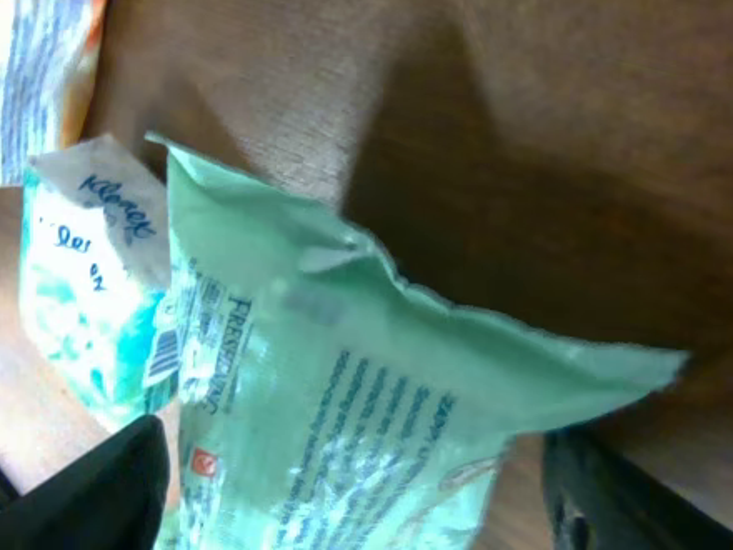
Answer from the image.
1. Distance of the packet at [365, 389] from the lens?
74 millimetres
2. lateral/vertical alignment correction for the packet at [365, 389]
2 millimetres to the right and 23 millimetres up
